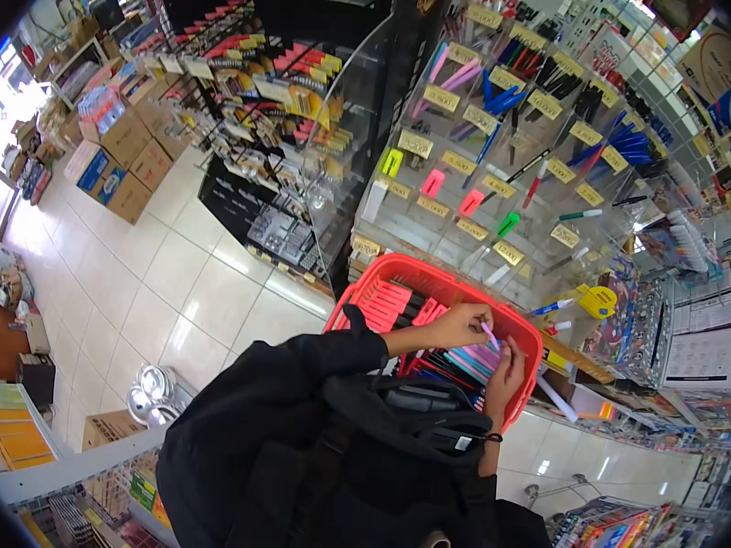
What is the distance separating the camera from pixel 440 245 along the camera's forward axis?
534 mm

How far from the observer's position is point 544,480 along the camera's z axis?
1.163 m

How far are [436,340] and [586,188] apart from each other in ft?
1.154

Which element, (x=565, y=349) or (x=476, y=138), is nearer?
(x=476, y=138)

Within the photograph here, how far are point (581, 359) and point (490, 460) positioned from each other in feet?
1.104

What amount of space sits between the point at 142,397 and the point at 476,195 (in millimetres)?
1610

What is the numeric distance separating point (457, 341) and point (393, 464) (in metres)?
0.233

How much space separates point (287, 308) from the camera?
1.397 metres

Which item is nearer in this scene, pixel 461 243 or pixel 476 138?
pixel 476 138

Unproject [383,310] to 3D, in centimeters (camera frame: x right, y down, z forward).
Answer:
(3.8, 7.6, 58.9)

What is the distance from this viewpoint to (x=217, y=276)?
138.1cm

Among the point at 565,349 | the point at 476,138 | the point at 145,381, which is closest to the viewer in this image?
the point at 476,138

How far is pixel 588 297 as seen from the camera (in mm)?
435

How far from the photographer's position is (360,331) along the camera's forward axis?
0.427 metres

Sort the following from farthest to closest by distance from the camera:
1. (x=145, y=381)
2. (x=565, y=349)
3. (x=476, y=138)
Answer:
(x=145, y=381)
(x=565, y=349)
(x=476, y=138)

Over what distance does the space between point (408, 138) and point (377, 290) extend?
320 mm

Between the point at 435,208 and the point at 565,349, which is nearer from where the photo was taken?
the point at 435,208

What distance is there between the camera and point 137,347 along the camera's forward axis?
48.70 inches

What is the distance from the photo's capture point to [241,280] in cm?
139.5

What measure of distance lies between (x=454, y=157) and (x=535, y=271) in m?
0.298

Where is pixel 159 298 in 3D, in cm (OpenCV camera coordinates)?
(-117.9, 13.8, 129.9)

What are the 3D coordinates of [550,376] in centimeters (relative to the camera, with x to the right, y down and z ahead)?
(86.8, 48.4, 106.0)

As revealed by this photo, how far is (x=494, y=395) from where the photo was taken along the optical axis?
1.433ft
